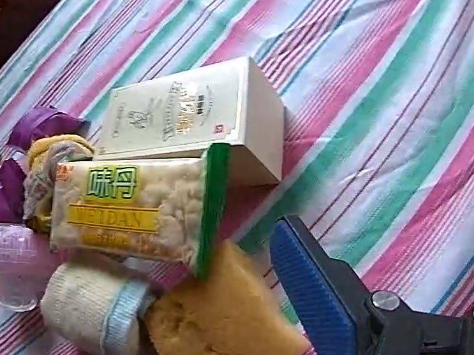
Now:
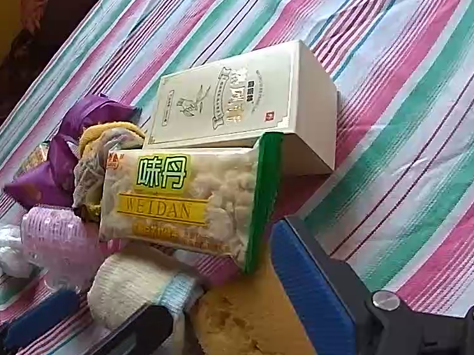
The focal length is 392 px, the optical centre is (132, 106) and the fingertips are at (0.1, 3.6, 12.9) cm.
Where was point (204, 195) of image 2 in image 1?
[154, 204]
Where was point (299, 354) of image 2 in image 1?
out of view
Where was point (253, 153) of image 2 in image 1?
[201, 164]
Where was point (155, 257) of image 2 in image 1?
[106, 265]
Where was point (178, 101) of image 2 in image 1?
[129, 113]
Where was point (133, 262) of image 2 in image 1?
[84, 270]
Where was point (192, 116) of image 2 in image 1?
[143, 128]
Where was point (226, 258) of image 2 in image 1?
[178, 264]
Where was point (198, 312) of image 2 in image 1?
[152, 317]
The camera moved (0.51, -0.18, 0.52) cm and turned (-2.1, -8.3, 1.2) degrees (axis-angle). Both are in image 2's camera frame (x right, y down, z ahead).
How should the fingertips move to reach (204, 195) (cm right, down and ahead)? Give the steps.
Match in image 1: (154, 204)
Lens distortion: too large to triangulate
Depth by eye ≈ 17.1 cm
Right of the camera = (x − centre x) × depth ÷ focal length = (204 − 132) × 17.1 ÷ 392 = 3.1 cm
Down from the camera = (y − centre y) × depth ÷ focal length = (195 − 106) × 17.1 ÷ 392 = 3.9 cm
From the fingertips = (right, down, depth) − fingertips = (3.1, 3.9, 17.1) − (0.1, 3.6, 12.9) = (3.0, 0.3, 4.2) cm
Between the fingers? no
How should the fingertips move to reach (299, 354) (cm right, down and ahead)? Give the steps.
Match in image 1: out of view, so can't triangulate
Depth by eye ≈ 12.4 cm
Right of the camera ≈ 6.7 cm
Down from the camera ≈ 10.0 cm
From the fingertips = (right, down, depth) − fingertips = (6.7, 10.0, 12.4) − (0.1, 3.6, 12.9) = (6.6, 6.4, -0.5) cm
Between the fingers? no
